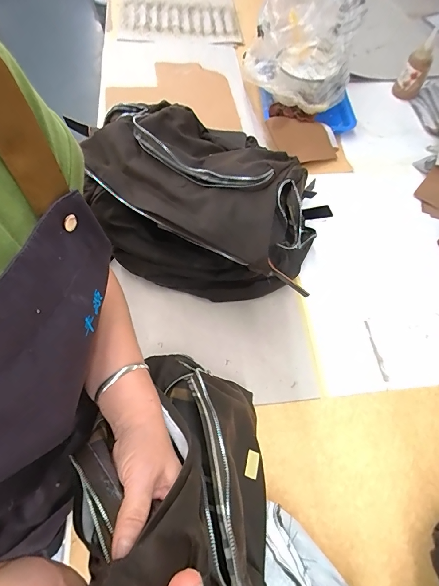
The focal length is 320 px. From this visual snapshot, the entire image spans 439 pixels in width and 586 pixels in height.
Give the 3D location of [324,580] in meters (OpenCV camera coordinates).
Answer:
(0.108, 0.295, 0.330)

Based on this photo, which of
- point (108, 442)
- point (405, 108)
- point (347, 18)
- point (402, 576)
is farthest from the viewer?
point (405, 108)

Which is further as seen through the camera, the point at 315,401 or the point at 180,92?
the point at 180,92

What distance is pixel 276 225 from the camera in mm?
416

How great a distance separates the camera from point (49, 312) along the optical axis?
20.5cm

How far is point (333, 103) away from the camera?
2.357 ft

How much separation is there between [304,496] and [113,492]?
11.11 inches

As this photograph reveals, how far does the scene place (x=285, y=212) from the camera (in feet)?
1.386

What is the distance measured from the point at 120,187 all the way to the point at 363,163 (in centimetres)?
67.9

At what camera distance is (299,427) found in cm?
46.2

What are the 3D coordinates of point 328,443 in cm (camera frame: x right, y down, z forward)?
(15.3, 21.0, 45.0)

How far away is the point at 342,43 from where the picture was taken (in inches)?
26.05

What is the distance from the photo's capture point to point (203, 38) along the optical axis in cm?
90.7

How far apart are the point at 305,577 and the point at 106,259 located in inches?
14.50

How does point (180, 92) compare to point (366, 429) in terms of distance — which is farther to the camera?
point (180, 92)

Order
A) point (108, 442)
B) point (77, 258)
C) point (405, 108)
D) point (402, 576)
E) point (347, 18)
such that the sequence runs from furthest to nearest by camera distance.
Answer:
point (405, 108) > point (347, 18) > point (402, 576) > point (108, 442) > point (77, 258)

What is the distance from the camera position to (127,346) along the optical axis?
0.330 metres

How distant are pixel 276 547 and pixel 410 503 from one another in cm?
21.4

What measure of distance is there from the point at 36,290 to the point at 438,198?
755 mm

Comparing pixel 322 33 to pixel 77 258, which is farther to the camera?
pixel 322 33

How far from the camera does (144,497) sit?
23.3 cm

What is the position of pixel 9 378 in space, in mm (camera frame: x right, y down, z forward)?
(-121, 49, 186)

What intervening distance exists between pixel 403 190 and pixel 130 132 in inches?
23.63
